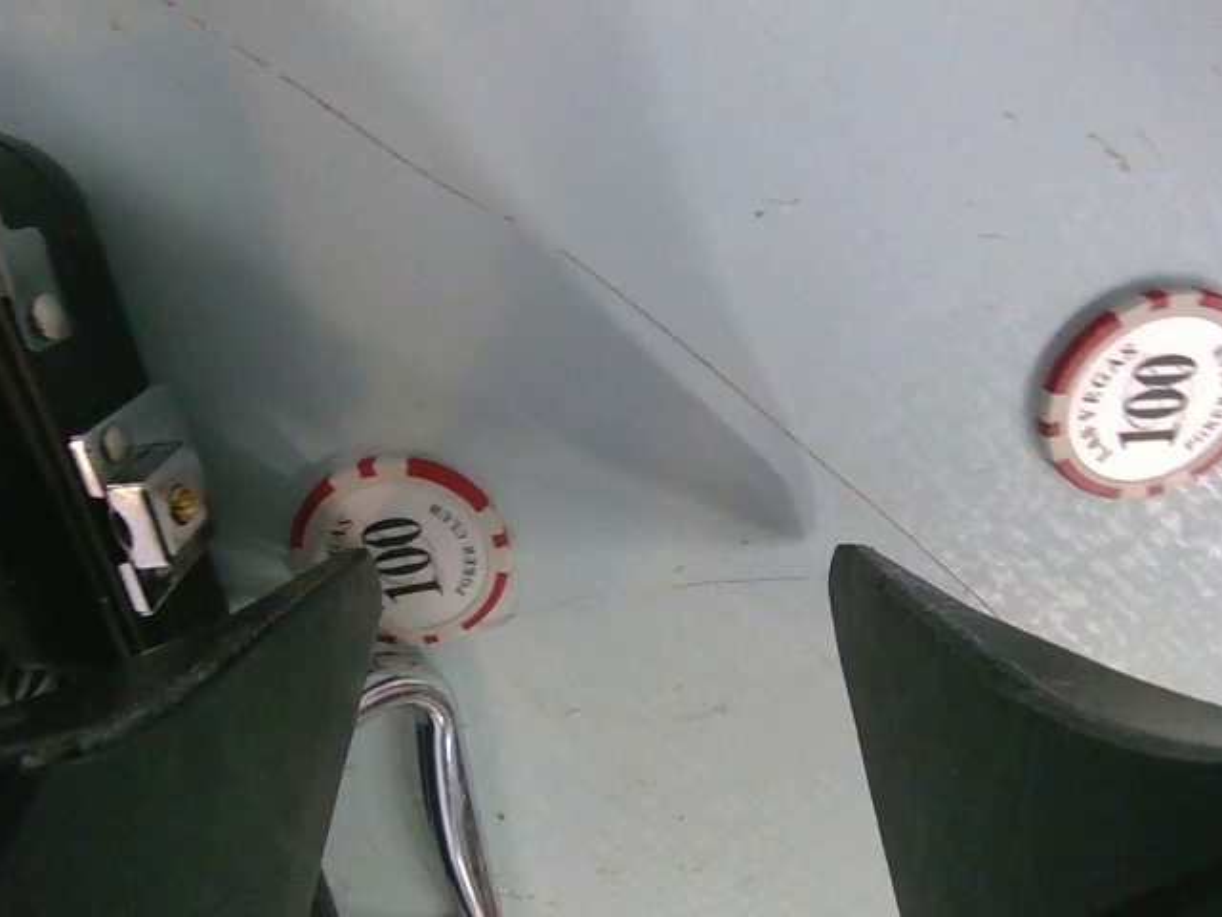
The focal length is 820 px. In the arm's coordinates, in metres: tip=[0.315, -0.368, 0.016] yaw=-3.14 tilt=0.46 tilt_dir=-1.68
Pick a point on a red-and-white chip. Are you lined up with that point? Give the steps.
Red-and-white chip: at (1165, 371)
Spot straight below the gripper: (601, 539)
Gap right in the image ≈ 0.099 m
Gap up in the image ≈ 0.034 m
Image right, in the arm's axes = (cos(yaw), sin(yaw)) = (cos(-3.14), sin(-3.14)) = (-1.000, -0.002)
Image up, in the arm's axes = (-sin(yaw), cos(yaw)) = (0.002, -1.000)
Move = gap right × image right + gap up × image up = 0.099 × (-1.000, -0.002) + 0.034 × (0.002, -1.000) = (-0.099, -0.034) m
Goal = tip + move = (0.315, -0.368) + (-0.099, -0.034) = (0.216, -0.402) m
Distance to move = √((-0.099)² + (-0.034)²) = 0.105 m
Lined up (within 0.02 m)? 0.105 ≥ 0.02, so no
